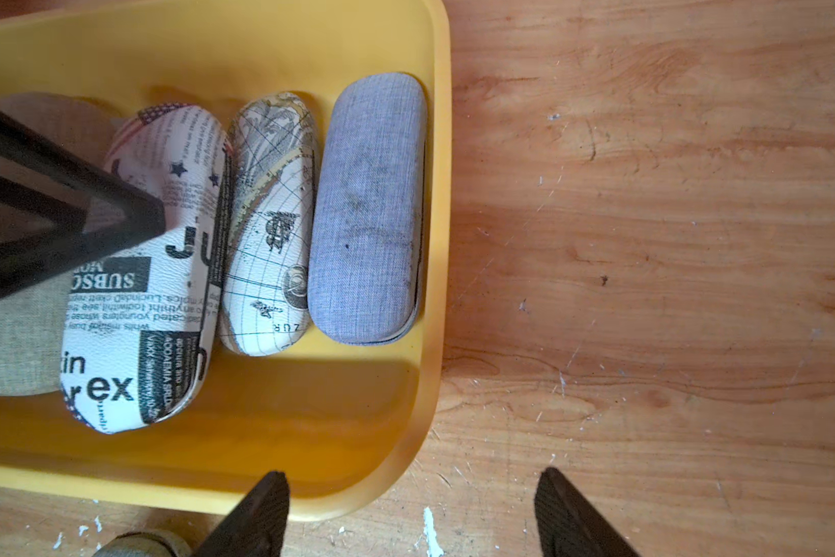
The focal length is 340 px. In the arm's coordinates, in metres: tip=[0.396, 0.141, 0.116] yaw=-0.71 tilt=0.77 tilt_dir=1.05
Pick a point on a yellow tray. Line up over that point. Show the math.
Yellow tray: at (323, 412)
Where the gripper would land: (448, 447)
Error right in the picture ≈ -0.074 m
Error up in the picture ≈ 0.016 m
Picture right, in the arm's axes = (cos(yaw), sin(yaw)) = (cos(-0.71), sin(-0.71)) = (0.758, -0.652)
Picture up, in the arm's axes = (-sin(yaw), cos(yaw)) = (0.652, 0.758)
Move = error right × picture right + error up × picture up = -0.074 × (0.758, -0.652) + 0.016 × (0.652, 0.758) = (-0.046, 0.060) m
New position = tip + move = (0.396, 0.141) + (-0.046, 0.060) = (0.350, 0.201) m
Length of the move = √((-0.046)² + 0.060²) = 0.076 m
Lined up before moving (within 0.02 m)? 0.076 ≥ 0.02, so no
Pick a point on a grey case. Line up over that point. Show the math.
Grey case: at (364, 261)
Where the gripper would land: (448, 447)
Error right in the picture ≈ -0.039 m
Error up in the picture ≈ 0.088 m
Picture right, in the arm's axes = (cos(yaw), sin(yaw)) = (cos(-0.71), sin(-0.71)) = (0.758, -0.652)
Picture up, in the arm's axes = (-sin(yaw), cos(yaw)) = (0.652, 0.758)
Move = error right × picture right + error up × picture up = -0.039 × (0.758, -0.652) + 0.088 × (0.652, 0.758) = (0.028, 0.092) m
New position = tip + move = (0.396, 0.141) + (0.028, 0.092) = (0.424, 0.233) m
Length of the move = √(0.028² + 0.092²) = 0.096 m
Lined up before moving (within 0.02 m)? 0.096 ≥ 0.02, so no
